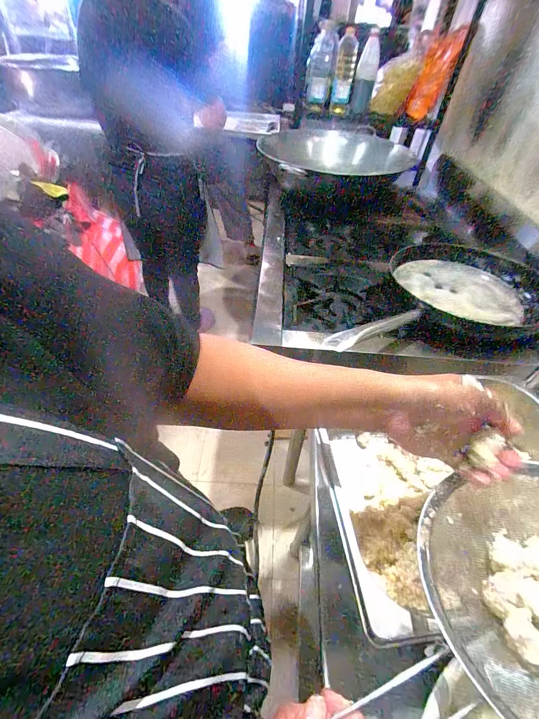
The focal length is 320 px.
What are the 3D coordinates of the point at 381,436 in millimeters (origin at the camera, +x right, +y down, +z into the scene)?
(170, 116, 478)

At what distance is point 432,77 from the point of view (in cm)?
141.3

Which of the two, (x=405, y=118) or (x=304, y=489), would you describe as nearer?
(x=304, y=489)

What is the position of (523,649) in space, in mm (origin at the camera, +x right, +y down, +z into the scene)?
(177, 202, 220)

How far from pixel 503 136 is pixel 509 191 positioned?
0.671 ft

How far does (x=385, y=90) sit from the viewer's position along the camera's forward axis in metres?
1.49

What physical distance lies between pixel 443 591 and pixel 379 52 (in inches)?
75.12

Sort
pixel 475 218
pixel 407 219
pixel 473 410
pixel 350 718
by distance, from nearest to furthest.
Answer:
pixel 350 718, pixel 473 410, pixel 475 218, pixel 407 219

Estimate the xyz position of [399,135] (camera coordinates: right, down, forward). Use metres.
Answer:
(0.675, -1.158, 1.632)

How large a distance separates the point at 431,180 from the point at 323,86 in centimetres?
67.7

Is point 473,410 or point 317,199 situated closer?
point 473,410

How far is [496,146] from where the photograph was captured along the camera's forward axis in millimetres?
1076

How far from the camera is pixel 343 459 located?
1.497 ft

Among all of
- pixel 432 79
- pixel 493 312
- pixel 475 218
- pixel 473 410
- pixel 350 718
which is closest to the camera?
pixel 350 718

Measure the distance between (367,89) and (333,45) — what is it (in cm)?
34.4

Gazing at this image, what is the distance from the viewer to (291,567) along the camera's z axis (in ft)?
3.43

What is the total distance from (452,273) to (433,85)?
120.4 centimetres

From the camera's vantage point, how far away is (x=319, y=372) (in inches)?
11.36

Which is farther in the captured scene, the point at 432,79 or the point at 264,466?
the point at 432,79

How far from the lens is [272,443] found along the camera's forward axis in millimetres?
1329

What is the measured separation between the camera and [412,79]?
56.02 inches

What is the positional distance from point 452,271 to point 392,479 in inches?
26.57

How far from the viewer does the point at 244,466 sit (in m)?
1.29
